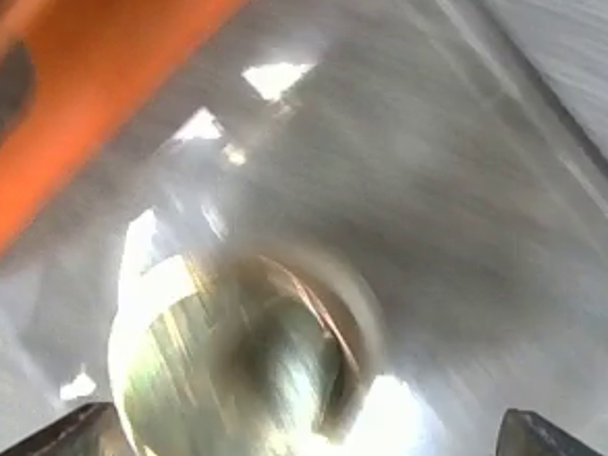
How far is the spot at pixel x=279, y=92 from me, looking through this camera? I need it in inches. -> About 8.5 in.
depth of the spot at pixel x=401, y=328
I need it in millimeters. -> About 212 mm.
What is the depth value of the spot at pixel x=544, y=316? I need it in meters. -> About 0.202 m.
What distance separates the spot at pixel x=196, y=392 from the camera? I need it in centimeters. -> About 17.1 cm.
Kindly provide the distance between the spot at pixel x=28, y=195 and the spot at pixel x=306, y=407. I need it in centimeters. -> About 11.2 cm.
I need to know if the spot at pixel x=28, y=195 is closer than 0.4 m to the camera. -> Yes.
